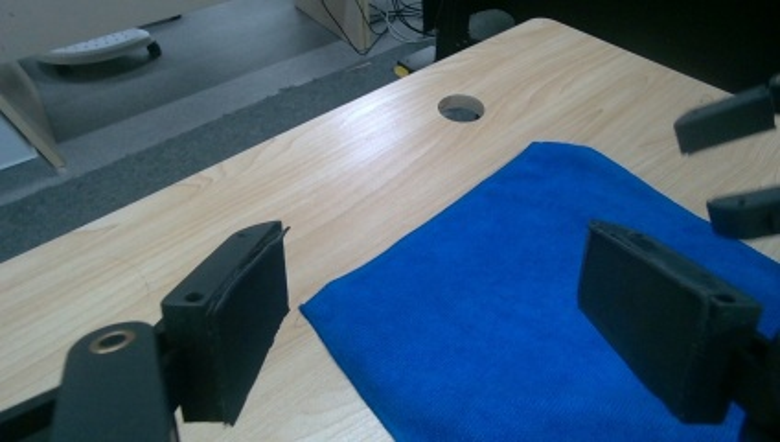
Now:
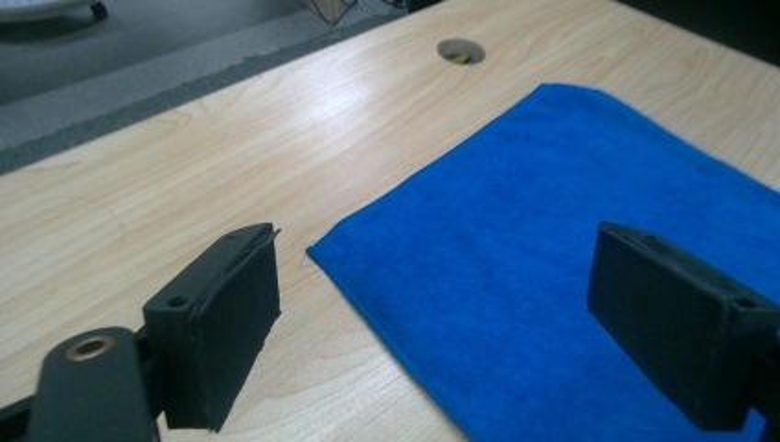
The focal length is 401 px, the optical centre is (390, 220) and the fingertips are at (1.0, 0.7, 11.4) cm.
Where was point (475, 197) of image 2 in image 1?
[458, 261]
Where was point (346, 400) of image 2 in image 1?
out of view
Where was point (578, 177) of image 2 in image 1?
[560, 240]
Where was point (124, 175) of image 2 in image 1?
[152, 237]
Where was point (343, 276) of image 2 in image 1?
[327, 334]
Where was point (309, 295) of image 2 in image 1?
[299, 354]
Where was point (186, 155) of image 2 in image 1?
[205, 218]
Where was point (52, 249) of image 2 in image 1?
[90, 306]
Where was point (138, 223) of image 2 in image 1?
[161, 283]
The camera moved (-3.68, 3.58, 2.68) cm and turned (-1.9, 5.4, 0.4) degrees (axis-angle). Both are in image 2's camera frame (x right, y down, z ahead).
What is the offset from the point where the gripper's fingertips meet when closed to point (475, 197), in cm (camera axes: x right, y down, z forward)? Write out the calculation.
Match in image 1: (458, 261)
Lens distortion: small
Without the rotation = (458, 261) rotated by (1.9, -5.4, -0.4) degrees = (420, 247)
Disparity in x = 420 - 475 = -55 px
Pixels from centre = 420 - 390 = 30 px
Depth = (focal length × move right - pixels from centre × move ahead) / disparity = (401 × (-3.68) - 30 × 2.68) / (-55) = (-1475.68 - 80.4) / (-55) = -1556.08 / (-55) = 28.3 cm
Right of the camera = (x - centre x) × depth / focal length = (475 - 390) × 28.3 / 401 = 6.0 cm
Down from the camera = (y - centre y) × depth / focal length = (197 - 220) × 28.3 / 401 = -1.6 cm
From the fingertips = (right, down, depth) - fingertips = (6.0, -1.6, 28.3) - (1.0, 0.7, 11.4) = (5.0, -2.3, 16.9) cm
Between the fingers? no
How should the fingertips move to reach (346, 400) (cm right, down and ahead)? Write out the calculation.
Match in image 1: out of view, so can't triangulate
Depth ≈ 19.6 cm
Right of the camera = (x - centre x) × depth / focal length = (346 - 390) × 19.6 / 401 = -2.2 cm
Down from the camera = (y - centre y) × depth / focal length = (400 - 220) × 19.6 / 401 = 8.8 cm
From the fingertips = (right, down, depth) - fingertips = (-2.2, 8.8, 19.6) - (1.0, 0.7, 11.4) = (-3.2, 8.1, 8.2) cm
Between the fingers? no
